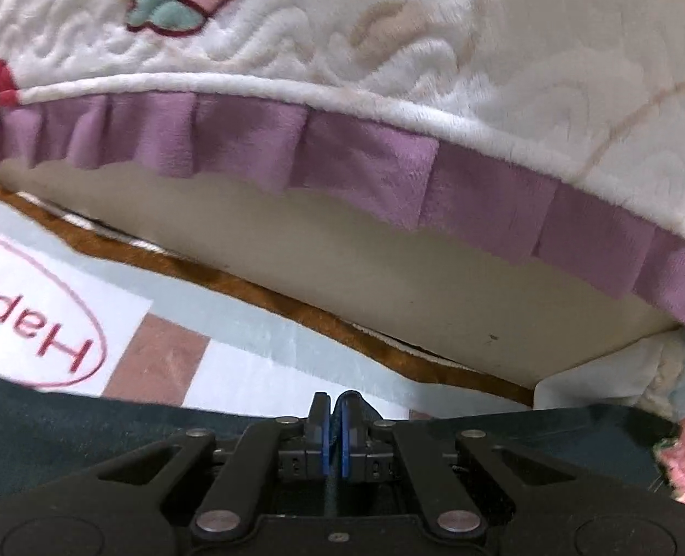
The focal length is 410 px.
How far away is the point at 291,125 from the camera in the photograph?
17.9 centimetres

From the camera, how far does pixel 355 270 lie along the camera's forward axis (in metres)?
0.26

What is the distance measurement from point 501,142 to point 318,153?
8.3 cm

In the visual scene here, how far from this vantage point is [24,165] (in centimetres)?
23.5

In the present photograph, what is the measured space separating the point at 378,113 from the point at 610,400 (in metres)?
0.29

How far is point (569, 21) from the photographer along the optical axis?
0.406 feet

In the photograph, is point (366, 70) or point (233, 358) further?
point (233, 358)

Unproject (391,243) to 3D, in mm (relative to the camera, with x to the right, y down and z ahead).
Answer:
(29, -21, 240)

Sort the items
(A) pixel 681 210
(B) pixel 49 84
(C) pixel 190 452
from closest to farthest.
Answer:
1. (C) pixel 190 452
2. (A) pixel 681 210
3. (B) pixel 49 84

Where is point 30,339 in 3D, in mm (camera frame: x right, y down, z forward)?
(-186, 32, 189)

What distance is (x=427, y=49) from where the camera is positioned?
14.8cm

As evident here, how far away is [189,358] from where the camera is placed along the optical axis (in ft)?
0.75

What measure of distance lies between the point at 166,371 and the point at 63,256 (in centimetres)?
11.5

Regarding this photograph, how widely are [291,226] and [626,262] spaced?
0.19 meters

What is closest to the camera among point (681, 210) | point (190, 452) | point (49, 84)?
point (190, 452)

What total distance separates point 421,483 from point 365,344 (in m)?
0.22

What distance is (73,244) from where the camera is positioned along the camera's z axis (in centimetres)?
24.1

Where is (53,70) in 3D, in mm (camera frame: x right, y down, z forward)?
(-182, -137, 185)

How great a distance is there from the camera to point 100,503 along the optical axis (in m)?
0.05

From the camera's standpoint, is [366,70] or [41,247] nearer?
[366,70]

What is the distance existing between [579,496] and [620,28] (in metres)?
0.17

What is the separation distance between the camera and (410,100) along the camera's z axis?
0.532 ft

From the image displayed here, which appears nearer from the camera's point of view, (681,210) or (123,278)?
(681,210)
